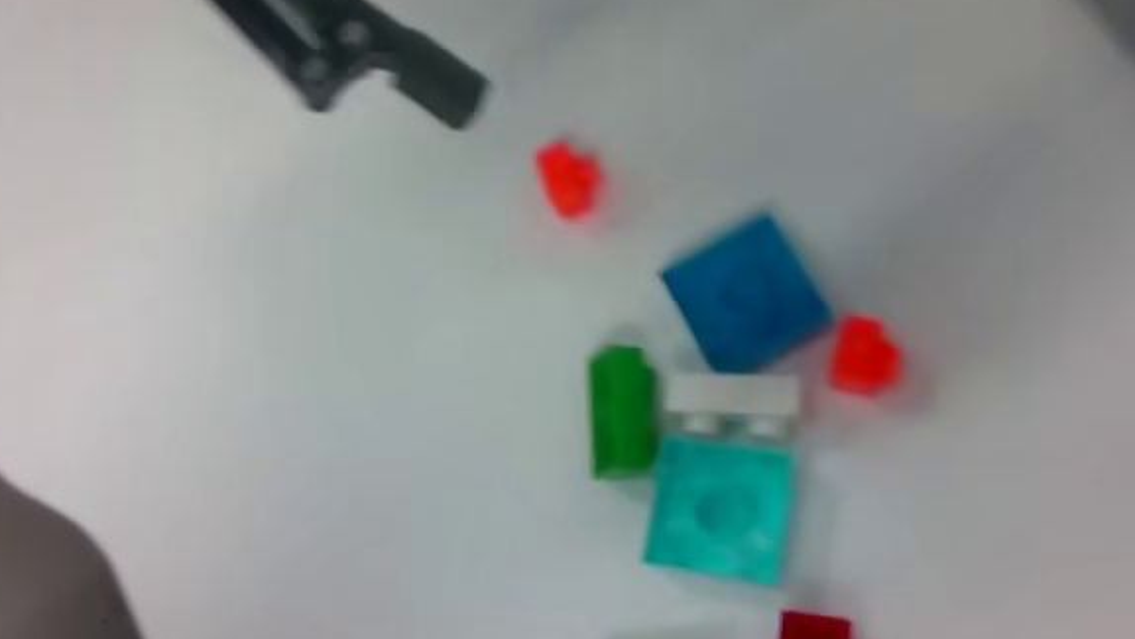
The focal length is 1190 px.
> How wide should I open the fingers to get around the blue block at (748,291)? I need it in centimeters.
3.2 centimeters.
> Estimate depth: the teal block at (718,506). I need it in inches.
11.1 inches.
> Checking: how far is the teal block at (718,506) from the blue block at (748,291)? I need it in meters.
0.054 meters.
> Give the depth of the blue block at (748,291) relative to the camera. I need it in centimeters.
29.6 centimeters.
